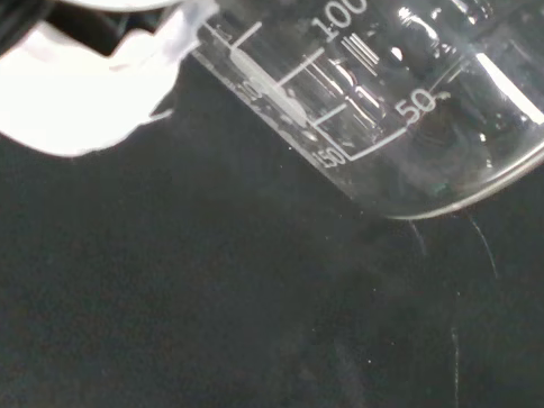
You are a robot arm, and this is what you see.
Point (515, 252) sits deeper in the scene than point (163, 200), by 6.3 centimetres.
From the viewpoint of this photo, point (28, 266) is 24.2 centimetres away.
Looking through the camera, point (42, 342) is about 24.2 centimetres away.
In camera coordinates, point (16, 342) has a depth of 23.9 centimetres.
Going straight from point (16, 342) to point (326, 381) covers 12.3 centimetres.
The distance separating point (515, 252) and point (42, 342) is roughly 21.2 centimetres.
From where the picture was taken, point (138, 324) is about 25.6 centimetres away.
